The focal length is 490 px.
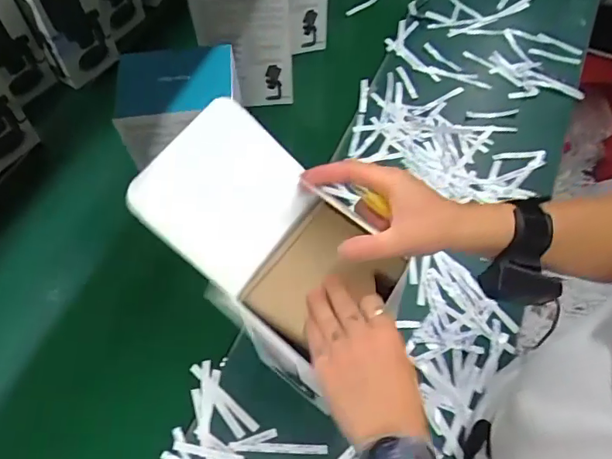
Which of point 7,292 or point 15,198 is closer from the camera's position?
point 7,292

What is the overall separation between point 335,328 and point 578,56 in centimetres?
81.2

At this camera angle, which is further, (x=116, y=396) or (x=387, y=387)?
(x=116, y=396)

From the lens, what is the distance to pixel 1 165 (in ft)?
2.681

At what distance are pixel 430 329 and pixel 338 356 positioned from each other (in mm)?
313

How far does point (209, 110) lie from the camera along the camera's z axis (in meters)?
0.461

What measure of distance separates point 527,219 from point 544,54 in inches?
25.62

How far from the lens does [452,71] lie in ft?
3.070

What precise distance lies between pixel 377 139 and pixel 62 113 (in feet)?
1.828

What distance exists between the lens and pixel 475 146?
2.754 feet

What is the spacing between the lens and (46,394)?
65.6 centimetres

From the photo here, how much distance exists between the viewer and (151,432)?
699 mm

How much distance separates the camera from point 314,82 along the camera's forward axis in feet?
3.388

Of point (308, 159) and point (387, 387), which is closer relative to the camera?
point (387, 387)

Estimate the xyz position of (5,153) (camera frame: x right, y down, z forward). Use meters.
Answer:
(-0.504, -0.128, 0.815)

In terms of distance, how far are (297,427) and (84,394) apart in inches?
12.00

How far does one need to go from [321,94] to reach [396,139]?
11.27 inches

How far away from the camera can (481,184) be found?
0.802 m

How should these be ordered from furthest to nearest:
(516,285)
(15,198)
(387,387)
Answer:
(15,198) → (516,285) → (387,387)

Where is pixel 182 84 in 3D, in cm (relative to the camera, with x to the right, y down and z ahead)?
(-16.1, -18.7, 64.1)

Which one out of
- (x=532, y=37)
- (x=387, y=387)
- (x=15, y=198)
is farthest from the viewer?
(x=532, y=37)

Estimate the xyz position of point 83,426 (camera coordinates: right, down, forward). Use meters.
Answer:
(-0.313, 0.277, 0.674)

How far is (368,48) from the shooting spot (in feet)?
3.541
